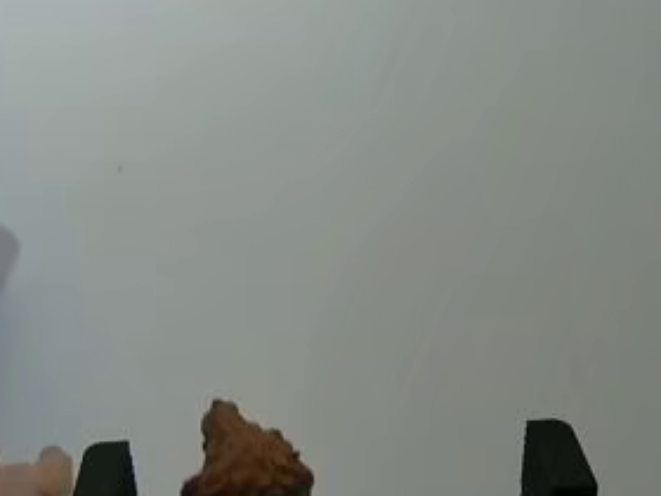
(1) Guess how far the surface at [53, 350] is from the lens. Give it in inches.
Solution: 12.2 inches
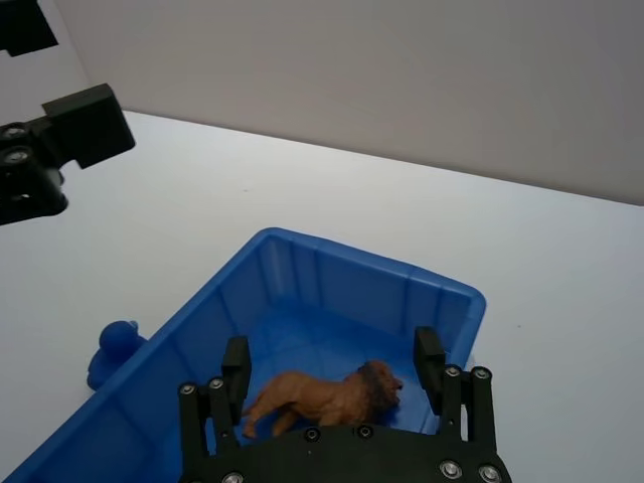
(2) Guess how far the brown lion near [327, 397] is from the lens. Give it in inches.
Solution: 9.9 inches
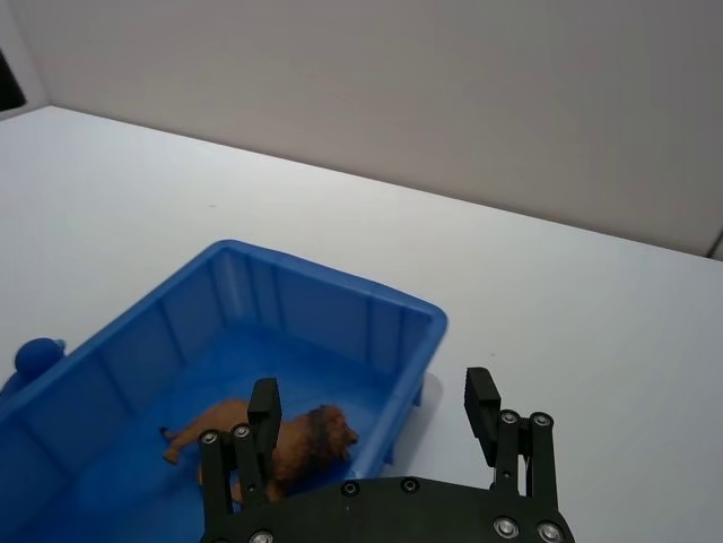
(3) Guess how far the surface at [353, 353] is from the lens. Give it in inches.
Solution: 12.7 inches
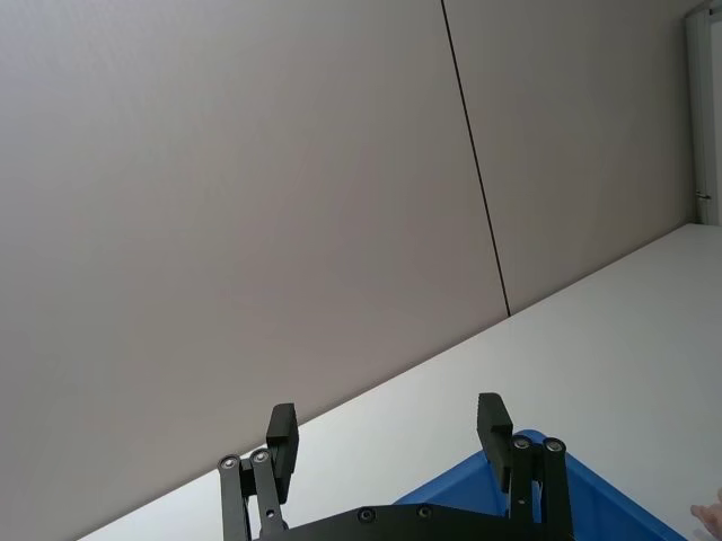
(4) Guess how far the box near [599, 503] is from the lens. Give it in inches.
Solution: 11.5 inches
